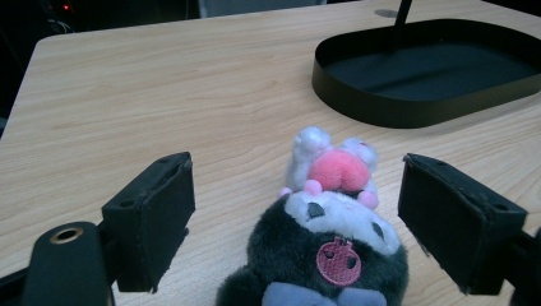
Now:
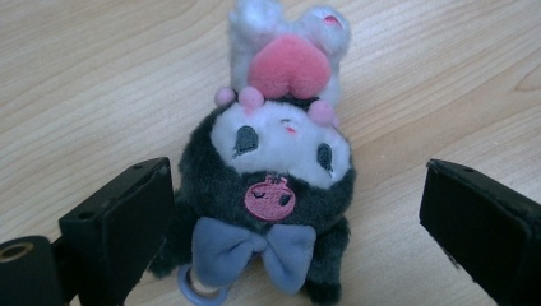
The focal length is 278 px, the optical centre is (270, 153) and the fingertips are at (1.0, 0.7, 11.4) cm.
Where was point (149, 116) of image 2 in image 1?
[207, 221]
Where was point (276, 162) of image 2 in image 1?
[342, 225]
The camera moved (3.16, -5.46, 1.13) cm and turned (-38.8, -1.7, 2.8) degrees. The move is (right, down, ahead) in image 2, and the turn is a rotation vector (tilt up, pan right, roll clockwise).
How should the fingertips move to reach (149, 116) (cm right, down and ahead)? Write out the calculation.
In image 1: (207, 221)
Lens distortion: small
Without the rotation = (207, 221) rotated by (38.8, 1.7, -2.8) degrees = (211, 27)
Parallax in y = 27 − 116 = -89 px
Pixels from centre = 27 − 153 = -126 px
Depth = (focal length × move down − pixels from centre × move ahead) / parallax = (278 × (-5.46) − (-126) × 1.13) / (-89) = (-1517.88 − (-142.38)) / (-89) = -1375.5 / (-89) = 15.5 cm
Right of the camera = (x − centre x) × depth / focal length = (149 − 270) × 15.5 / 278 = -6.7 cm
Down from the camera = (y − centre y) × depth / focal length = (116 − 153) × 15.5 / 278 = -2.1 cm
From the fingertips = (right, down, depth) − fingertips = (-6.7, -2.1, 15.5) − (1.0, 0.7, 11.4) = (-7.7, -2.8, 4.1) cm
Between the fingers? no
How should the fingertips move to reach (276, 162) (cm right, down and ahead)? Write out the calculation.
In image 1: (342, 225)
Lens distortion: small
Without the rotation = (342, 225) rotated by (38.8, 1.7, -2.8) degrees = (355, 23)
Parallax in y = 23 − 162 = -139 px
Pixels from centre = 23 − 153 = -130 px
Depth = (focal length × move down − pixels from centre × move ahead) / parallax = (278 × (-5.46) − (-130) × 1.13) / (-139) = (-1517.88 − (-146.9)) / (-139) = -1370.98 / (-139) = 9.9 cm
Right of the camera = (x − centre x) × depth / focal length = (276 − 270) × 9.9 / 278 = 0.2 cm
Down from the camera = (y − centre y) × depth / focal length = (162 − 153) × 9.9 / 278 = 0.3 cm
From the fingertips = (right, down, depth) − fingertips = (0.2, 0.3, 9.9) − (1.0, 0.7, 11.4) = (-0.8, -0.4, -1.5) cm
Between the fingers? yes
